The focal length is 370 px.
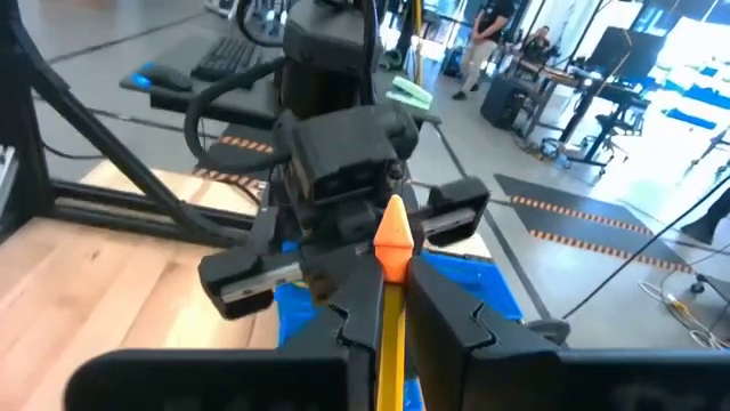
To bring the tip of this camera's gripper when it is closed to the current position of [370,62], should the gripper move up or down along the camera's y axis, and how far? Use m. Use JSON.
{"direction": "up", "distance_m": 0.107}

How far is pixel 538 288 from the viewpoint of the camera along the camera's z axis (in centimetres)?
219.5

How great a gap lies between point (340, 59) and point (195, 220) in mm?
417

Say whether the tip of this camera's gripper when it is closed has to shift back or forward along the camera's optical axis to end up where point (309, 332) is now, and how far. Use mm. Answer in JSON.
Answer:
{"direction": "back", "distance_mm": 46}

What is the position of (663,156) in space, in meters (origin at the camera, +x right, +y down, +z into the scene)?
(3.655, -0.610, 4.446)

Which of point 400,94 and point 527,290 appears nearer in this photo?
point 400,94

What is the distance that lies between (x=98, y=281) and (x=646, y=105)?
4.851m

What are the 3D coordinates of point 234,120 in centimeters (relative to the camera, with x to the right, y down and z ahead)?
(-31.3, -21.3, 90.9)

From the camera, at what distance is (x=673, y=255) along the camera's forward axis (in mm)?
3054

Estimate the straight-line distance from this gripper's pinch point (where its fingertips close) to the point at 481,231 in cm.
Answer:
261.0

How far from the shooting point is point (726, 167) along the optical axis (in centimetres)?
415.0

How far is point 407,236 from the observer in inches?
4.12

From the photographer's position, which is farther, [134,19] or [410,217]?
[134,19]

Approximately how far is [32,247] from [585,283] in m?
2.692

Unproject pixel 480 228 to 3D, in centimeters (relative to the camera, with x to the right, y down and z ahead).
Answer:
(83.8, 15.2, 260.9)

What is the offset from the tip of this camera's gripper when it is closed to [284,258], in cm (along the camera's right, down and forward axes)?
(-5.7, 1.2, 11.3)

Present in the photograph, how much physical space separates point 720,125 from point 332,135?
566.2 centimetres

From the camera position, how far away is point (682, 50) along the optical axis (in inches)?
158.57

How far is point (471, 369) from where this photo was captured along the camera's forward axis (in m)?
0.062

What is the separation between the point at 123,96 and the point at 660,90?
5442mm

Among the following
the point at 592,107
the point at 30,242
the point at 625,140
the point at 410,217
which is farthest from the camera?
the point at 625,140

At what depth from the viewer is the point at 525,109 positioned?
4.588 meters

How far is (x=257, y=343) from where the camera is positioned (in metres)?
0.451

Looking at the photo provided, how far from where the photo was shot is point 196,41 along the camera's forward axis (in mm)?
1161

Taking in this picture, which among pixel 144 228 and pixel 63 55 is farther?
pixel 63 55

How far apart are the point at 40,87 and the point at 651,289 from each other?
10.624 feet

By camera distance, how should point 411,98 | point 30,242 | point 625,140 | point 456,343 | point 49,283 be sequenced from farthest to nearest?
point 625,140, point 411,98, point 30,242, point 49,283, point 456,343
